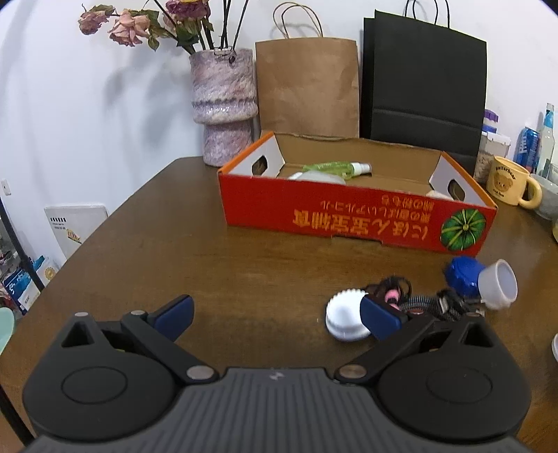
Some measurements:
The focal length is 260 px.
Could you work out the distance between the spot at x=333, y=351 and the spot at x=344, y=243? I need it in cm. Estimated: 14.0 cm.
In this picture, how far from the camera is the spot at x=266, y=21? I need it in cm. The spot at x=266, y=21 sits about 42.5 cm away.
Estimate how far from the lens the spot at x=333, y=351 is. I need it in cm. I'd say 17.8 cm.
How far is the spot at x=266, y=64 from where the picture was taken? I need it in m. Looks like 0.448 m.
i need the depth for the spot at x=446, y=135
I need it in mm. The camera is 409 mm from the spot at x=446, y=135.
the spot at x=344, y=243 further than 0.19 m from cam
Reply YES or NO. YES.
